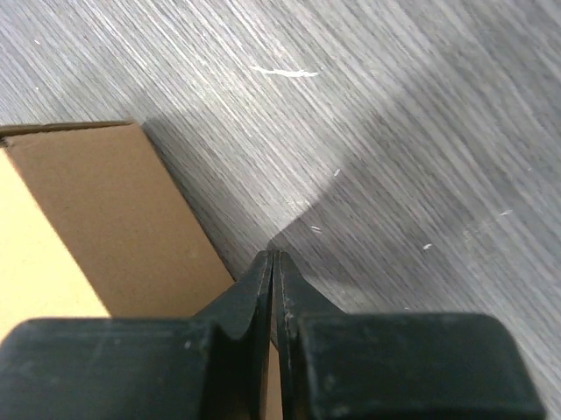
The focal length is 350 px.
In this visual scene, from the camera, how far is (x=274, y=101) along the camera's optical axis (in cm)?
12.9

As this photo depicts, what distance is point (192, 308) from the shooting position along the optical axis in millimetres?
150

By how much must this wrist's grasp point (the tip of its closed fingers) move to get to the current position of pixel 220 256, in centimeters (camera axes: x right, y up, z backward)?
(-2.4, -0.2, -1.3)

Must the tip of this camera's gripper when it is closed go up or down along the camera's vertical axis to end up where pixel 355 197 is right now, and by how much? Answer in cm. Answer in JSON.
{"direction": "up", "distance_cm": 2.4}

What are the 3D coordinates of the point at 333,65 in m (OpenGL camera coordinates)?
(0.020, 0.051, -0.118)

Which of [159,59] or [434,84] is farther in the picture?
[159,59]

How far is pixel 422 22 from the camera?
0.104 m

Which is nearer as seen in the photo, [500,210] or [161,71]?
[500,210]

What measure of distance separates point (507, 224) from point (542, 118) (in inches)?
1.35

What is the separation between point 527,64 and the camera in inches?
3.87

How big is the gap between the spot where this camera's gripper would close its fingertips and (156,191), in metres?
0.061

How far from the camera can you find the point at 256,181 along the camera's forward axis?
5.62 inches

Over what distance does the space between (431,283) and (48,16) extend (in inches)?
7.92

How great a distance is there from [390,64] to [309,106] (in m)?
0.030

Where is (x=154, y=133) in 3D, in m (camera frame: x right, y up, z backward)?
(-0.054, 0.036, -0.154)

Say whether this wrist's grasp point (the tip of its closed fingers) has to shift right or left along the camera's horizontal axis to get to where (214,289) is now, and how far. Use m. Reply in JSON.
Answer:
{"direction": "left", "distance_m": 0.026}

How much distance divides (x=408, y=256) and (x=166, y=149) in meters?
0.112

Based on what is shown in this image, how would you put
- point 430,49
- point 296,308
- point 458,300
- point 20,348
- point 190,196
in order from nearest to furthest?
1. point 20,348
2. point 296,308
3. point 430,49
4. point 458,300
5. point 190,196

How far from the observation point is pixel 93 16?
14.6cm

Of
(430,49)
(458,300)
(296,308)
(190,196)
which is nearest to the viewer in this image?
(296,308)

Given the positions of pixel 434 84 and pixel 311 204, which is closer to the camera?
pixel 434 84

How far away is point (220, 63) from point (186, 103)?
0.023 meters

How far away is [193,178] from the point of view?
154 mm

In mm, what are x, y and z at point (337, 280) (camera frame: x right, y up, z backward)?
(26, -28, -143)

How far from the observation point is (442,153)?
114mm

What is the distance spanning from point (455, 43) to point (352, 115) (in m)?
0.037

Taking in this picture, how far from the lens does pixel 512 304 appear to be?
4.69 inches
